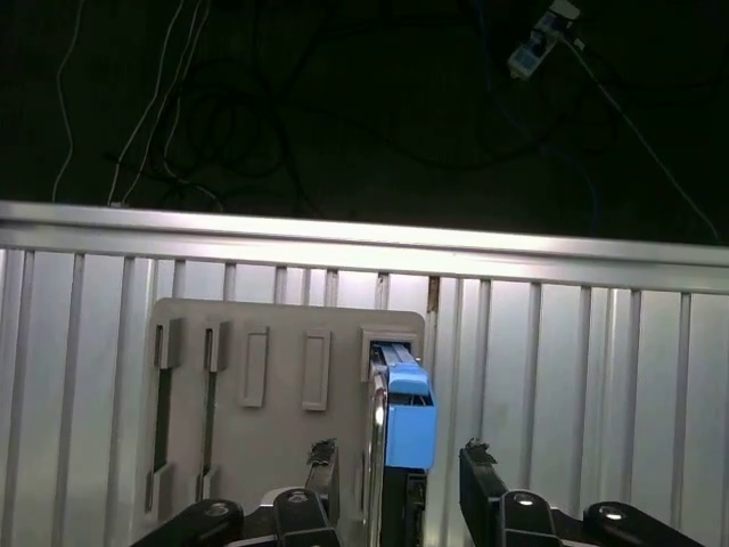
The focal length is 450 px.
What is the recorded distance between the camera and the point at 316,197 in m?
1.191

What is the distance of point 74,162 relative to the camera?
1211 mm

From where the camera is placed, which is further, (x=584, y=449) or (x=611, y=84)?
(x=611, y=84)

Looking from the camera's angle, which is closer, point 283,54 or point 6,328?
point 6,328

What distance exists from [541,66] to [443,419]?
1.151 meters

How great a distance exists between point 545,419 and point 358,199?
91.3cm

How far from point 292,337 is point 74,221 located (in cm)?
19.5

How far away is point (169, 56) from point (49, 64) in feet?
1.098

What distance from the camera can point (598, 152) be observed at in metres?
1.188

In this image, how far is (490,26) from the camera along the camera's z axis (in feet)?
3.878

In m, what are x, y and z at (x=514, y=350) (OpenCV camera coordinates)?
(0.117, 0.056, 0.350)

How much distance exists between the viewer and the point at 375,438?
20.1 centimetres

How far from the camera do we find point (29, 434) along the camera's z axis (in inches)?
13.61

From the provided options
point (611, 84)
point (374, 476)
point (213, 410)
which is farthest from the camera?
point (611, 84)

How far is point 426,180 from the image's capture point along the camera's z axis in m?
1.189

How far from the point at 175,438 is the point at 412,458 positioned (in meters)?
0.223

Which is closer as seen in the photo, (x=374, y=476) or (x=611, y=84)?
(x=374, y=476)

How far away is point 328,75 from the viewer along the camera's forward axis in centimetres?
118.9

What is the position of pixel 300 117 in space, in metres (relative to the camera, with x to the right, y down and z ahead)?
(-0.170, -0.427, 1.192)

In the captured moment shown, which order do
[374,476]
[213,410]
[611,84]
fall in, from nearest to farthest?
[374,476] < [213,410] < [611,84]

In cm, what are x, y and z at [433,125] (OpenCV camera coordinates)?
(18.2, -40.4, 118.7)

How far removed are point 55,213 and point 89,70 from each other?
1.131m

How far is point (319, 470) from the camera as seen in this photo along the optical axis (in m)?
0.128
